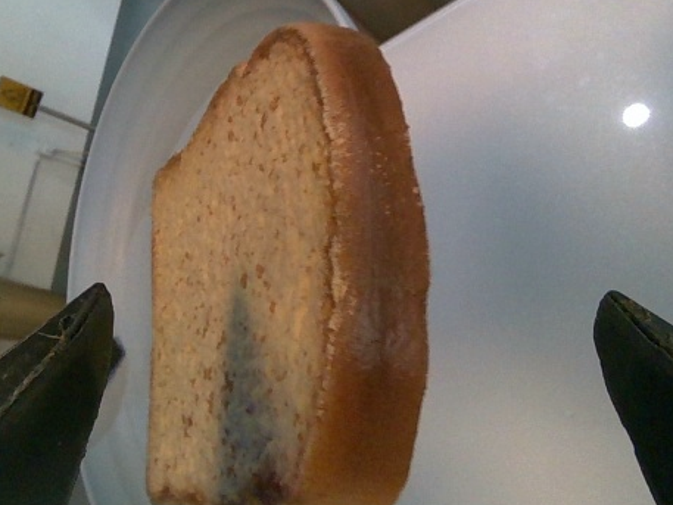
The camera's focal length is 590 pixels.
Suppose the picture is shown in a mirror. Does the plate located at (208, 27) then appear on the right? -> yes
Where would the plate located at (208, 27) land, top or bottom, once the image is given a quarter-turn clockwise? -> top
